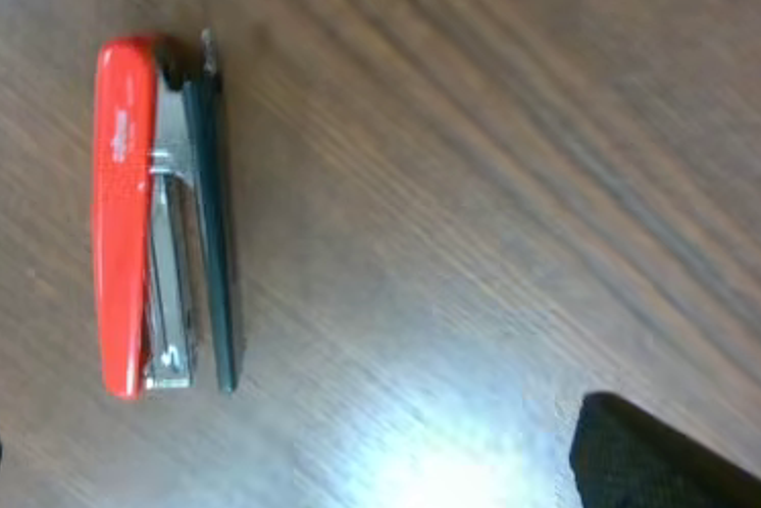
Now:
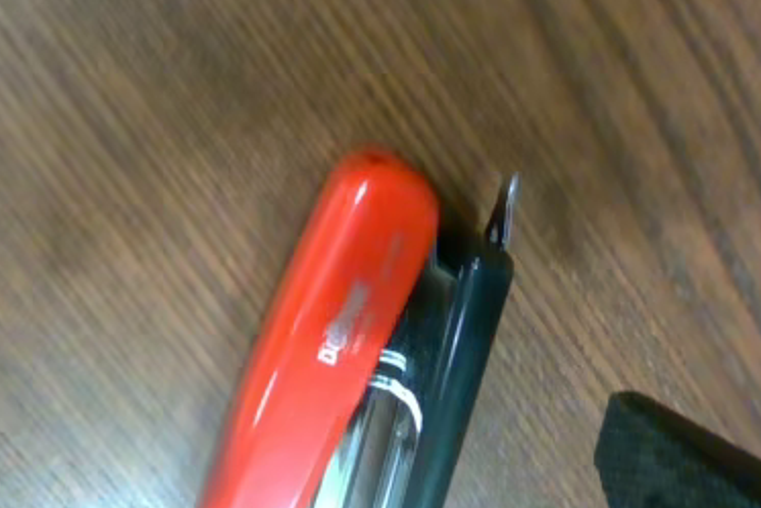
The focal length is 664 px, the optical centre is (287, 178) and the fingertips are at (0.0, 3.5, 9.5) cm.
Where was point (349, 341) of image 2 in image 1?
[127, 146]
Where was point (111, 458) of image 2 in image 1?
[62, 265]
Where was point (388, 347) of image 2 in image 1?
[153, 146]
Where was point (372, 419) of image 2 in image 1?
[166, 192]
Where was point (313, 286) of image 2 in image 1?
[100, 122]
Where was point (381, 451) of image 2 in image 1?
[181, 210]
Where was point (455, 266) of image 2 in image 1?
[179, 88]
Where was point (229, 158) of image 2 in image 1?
[63, 64]
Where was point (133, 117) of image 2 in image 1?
[2, 54]
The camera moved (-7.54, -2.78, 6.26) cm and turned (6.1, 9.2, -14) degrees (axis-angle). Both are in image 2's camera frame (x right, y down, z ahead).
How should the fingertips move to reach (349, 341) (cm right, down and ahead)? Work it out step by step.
Same point in image 1: (127, 146)
Lens distortion: small
With the camera's turn undone = (127, 146) rotated by (-6.1, -9.2, 14) degrees = (15, 163)
Disparity in x = 15 - 349 = -334 px
Pixels from centre = 15 - 287 = -272 px
Depth = (focal length * move right - pixels from centre * move ahead) / disparity = (664 * (-7.54) - (-272) * 6.26) / (-334) = (-5006.56 - (-1702.72)) / (-334) = -3303.84 / (-334) = 9.9 cm
Right of the camera = (x - centre x) * depth / focal length = (349 - 287) * 9.9 / 664 = 0.9 cm
Down from the camera = (y - centre y) * depth / focal length = (341 - 178) * 9.9 / 664 = 2.4 cm
Offset = (right, down, depth) - fingertips = (0.9, 2.4, 9.9) - (0.0, 3.5, 9.5) = (0.9, -1.1, 0.4) cm
Would the fingertips close on that exact spot? maybe
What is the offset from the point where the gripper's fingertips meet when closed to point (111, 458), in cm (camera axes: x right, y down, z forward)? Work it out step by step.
Same point in image 1: (62, 265)
Lens distortion: small
With the camera's turn undone = (62, 265) rotated by (-6.1, -9.2, 14) degrees = (-94, 270)
Disparity in x = -94 - 111 = -205 px
Pixels from centre = -94 - 287 = -381 px
Depth = (focal length * move right - pixels from centre * move ahead) / disparity = (664 * (-7.54) - (-381) * 6.26) / (-205) = (-5006.56 - (-2385.06)) / (-205) = -2621.5 / (-205) = 12.8 cm
Right of the camera = (x - centre x) * depth / focal length = (111 - 287) * 12.8 / 664 = -3.4 cm
Down from the camera = (y - centre y) * depth / focal length = (458 - 178) * 12.8 / 664 = 5.4 cm
Offset = (right, down, depth) - fingertips = (-3.4, 5.4, 12.8) - (0.0, 3.5, 9.5) = (-3.4, 1.9, 3.3) cm
Would the fingertips close on that exact spot? no
